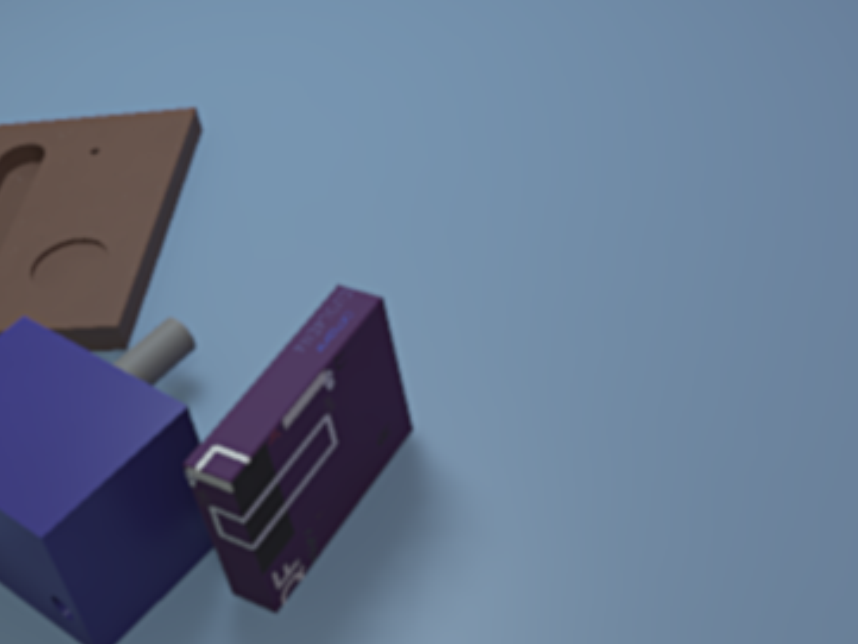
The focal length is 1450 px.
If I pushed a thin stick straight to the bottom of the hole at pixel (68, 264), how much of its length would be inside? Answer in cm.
0.3 cm
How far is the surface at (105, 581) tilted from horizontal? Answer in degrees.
90°
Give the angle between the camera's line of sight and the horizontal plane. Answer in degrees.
42°
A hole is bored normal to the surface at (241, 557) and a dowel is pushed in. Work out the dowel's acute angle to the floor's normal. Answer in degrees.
90°
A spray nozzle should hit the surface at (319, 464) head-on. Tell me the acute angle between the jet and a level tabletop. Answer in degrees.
0°
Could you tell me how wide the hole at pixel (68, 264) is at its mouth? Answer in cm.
4.3 cm
